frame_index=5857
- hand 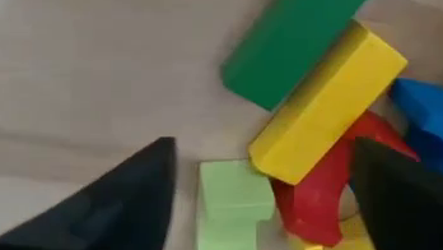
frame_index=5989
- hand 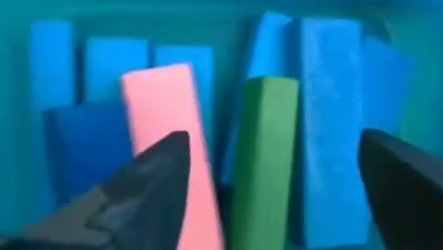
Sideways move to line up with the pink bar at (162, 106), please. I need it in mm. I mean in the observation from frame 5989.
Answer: Left 35 mm
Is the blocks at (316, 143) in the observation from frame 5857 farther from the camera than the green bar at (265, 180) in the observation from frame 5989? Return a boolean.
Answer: True
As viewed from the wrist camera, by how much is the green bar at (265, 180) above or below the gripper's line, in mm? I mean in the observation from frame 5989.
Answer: Down 27 mm
